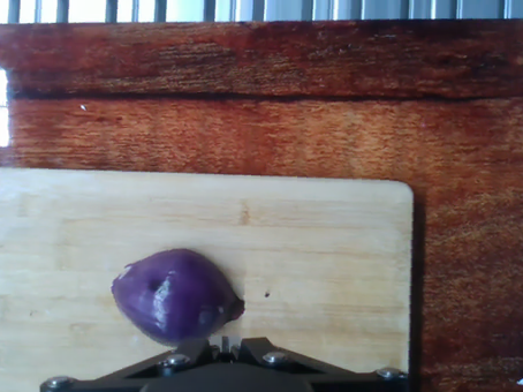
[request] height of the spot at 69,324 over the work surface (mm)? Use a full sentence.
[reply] The spot at 69,324 is 16 mm above the work surface.
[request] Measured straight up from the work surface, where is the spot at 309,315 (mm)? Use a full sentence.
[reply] Measured up from the work surface, the spot at 309,315 is at 16 mm.
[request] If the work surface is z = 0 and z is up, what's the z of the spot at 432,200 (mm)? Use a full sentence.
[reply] Relative to the work surface, the height of the spot at 432,200 is 0 mm.
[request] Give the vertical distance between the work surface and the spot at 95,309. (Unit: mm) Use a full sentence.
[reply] The spot at 95,309 is 16 mm above the work surface.
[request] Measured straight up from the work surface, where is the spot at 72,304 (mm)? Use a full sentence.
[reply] Relative to the work surface, the height of the spot at 72,304 is 16 mm.
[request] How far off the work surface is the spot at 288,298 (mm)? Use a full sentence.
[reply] Measured up from the work surface, the spot at 288,298 is at 16 mm.
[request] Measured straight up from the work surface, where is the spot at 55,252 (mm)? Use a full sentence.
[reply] The spot at 55,252 is 16 mm above the work surface.
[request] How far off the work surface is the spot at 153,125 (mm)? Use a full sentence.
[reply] The spot at 153,125 is 0 mm above the work surface.
